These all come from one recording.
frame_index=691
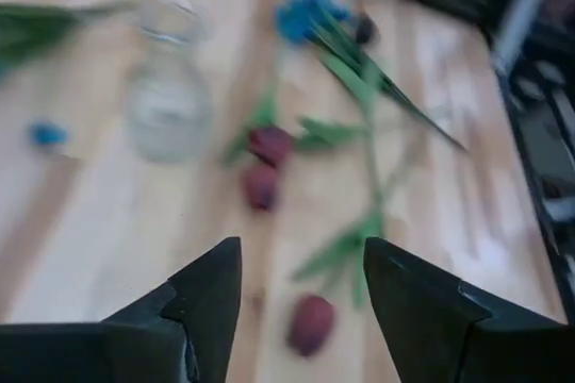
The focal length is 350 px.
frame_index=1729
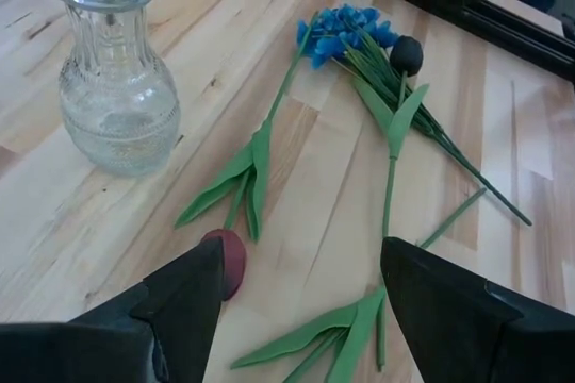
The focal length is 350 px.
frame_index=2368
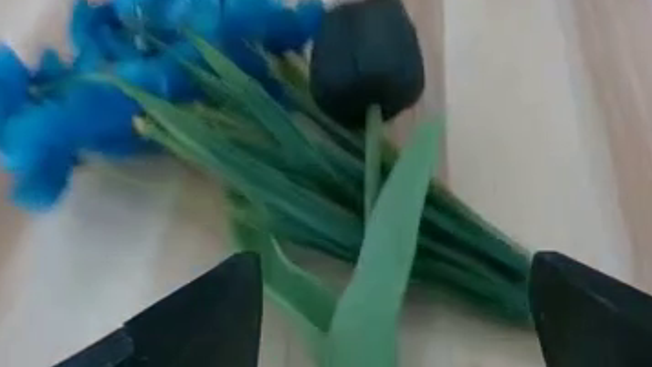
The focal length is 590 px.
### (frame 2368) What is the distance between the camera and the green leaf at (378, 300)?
Approx. 5.8 inches

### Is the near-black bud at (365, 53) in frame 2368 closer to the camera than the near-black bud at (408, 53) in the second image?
Yes

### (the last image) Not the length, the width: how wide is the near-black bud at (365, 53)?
Approx. 1.4 inches

